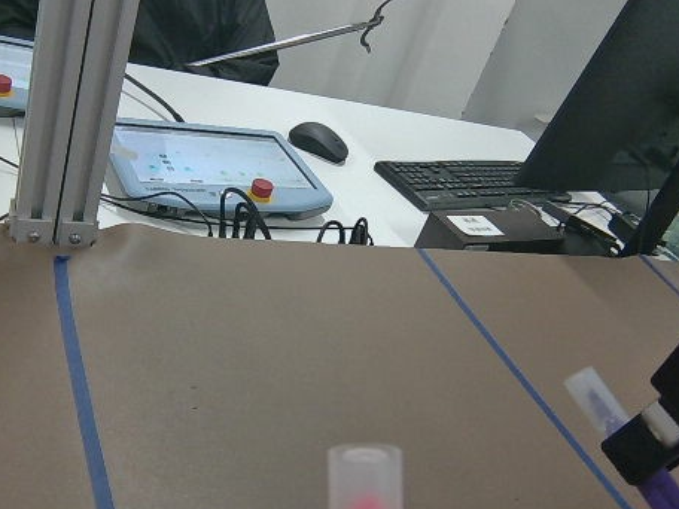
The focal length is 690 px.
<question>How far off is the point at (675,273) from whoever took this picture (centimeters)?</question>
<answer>Depth: 101.6 centimeters.</answer>
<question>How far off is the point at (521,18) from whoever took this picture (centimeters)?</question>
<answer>Depth: 227.1 centimeters.</answer>
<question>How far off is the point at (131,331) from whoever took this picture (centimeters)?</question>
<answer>Depth: 52.4 centimeters.</answer>
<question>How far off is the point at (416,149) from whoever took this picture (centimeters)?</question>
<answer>Depth: 137.7 centimeters.</answer>
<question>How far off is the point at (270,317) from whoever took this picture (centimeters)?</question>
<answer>Depth: 59.8 centimeters.</answer>
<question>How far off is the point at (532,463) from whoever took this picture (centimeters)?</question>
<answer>Depth: 56.2 centimeters.</answer>
